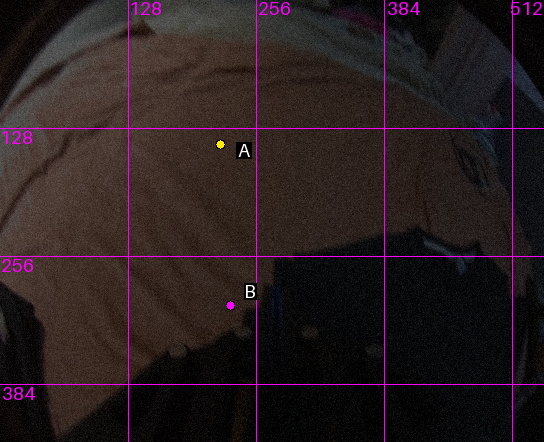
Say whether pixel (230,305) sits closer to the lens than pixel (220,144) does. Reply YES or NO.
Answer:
YES
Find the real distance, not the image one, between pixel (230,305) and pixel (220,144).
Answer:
0.193 metres
